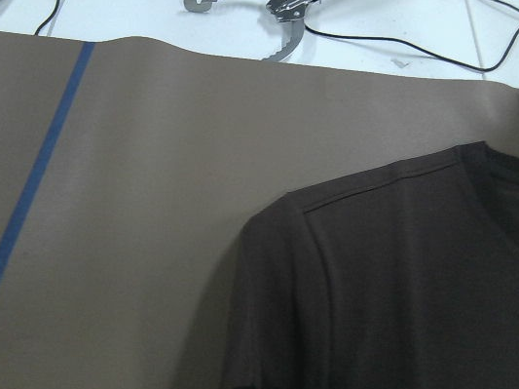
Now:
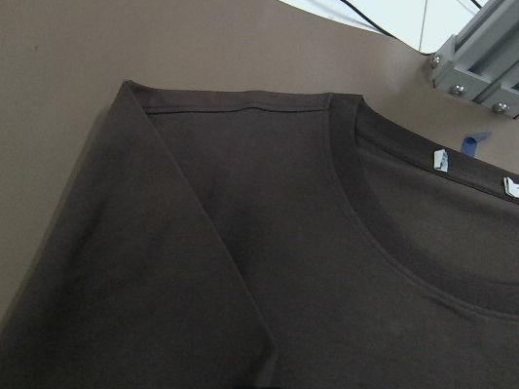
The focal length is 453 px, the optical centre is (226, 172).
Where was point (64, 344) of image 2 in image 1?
out of view
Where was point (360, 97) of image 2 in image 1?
[484, 143]
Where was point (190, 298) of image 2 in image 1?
[424, 360]
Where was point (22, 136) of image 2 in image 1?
[234, 255]
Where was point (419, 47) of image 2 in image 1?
[480, 64]
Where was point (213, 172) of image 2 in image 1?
[392, 244]
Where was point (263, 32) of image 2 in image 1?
[379, 107]
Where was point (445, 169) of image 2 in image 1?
out of view
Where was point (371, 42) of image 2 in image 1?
[466, 89]
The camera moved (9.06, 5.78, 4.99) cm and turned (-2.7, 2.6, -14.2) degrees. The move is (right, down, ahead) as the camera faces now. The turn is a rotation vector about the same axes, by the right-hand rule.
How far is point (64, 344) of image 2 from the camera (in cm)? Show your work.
Same point in image 1: out of view, so can't triangulate
Estimated depth ≈ 20.5 cm
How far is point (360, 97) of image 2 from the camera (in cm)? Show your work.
Same point in image 1: (484, 143)
Lens distortion: small
With the camera's turn undone = (484, 143) rotated by (2.7, -2.6, 14.2) degrees = (460, 183)
Shift in x = 460 − 360 = 100 px
Pixels from centre = 460 − 226 = 234 px
Depth = (focal length × move right − pixels from centre × move ahead) ÷ shift = (453 × 9.06 − 234 × 4.99) ÷ 100 = (4104.18 − 1167.66) ÷ 100 = 2936.52 ÷ 100 = 29.4 cm
